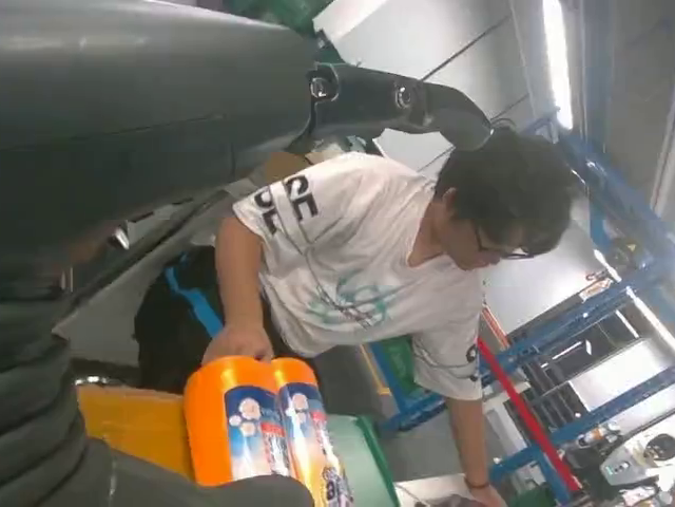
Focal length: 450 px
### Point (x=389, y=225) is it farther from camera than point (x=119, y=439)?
yes

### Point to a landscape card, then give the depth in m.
landscape card not visible

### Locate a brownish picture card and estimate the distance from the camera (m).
not in view

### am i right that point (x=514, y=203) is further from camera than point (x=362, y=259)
no

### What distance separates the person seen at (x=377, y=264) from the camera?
about 0.80 meters

